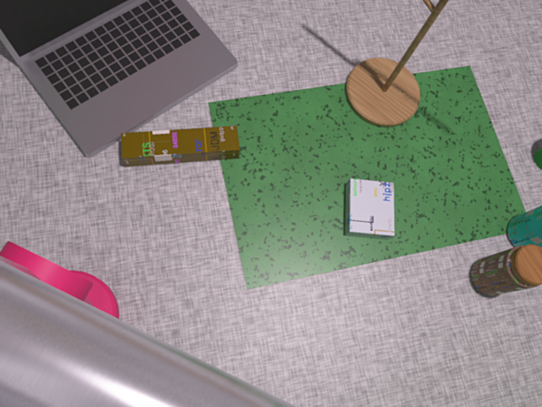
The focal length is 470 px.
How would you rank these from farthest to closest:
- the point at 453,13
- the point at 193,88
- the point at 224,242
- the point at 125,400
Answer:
the point at 453,13 > the point at 193,88 > the point at 224,242 > the point at 125,400

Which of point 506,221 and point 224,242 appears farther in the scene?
point 506,221

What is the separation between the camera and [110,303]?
2.232 ft

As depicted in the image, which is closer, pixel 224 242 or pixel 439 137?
pixel 224 242

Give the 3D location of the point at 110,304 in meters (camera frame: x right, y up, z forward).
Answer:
(-0.231, -0.145, 0.680)

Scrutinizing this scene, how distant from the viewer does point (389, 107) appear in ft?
2.807

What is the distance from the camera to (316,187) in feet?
2.651

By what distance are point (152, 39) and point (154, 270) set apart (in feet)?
1.349

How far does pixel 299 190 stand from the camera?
803mm

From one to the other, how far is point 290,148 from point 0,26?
1.649 feet

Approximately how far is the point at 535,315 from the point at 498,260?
153mm

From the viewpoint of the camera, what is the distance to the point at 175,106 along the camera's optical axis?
2.697 feet

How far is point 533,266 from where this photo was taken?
679 millimetres

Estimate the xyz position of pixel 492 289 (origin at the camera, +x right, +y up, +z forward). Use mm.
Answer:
(354, -138, 756)

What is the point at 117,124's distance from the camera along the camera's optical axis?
2.580ft

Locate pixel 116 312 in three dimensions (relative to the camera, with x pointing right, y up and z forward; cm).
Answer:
(-22.5, -15.9, 68.9)

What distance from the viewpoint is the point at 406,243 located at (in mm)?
798

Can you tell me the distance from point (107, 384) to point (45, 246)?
0.535m

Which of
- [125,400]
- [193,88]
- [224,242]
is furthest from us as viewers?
[193,88]

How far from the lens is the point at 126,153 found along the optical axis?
74.5 cm

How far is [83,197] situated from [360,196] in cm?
44.9

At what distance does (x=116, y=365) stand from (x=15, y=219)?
56.4 cm
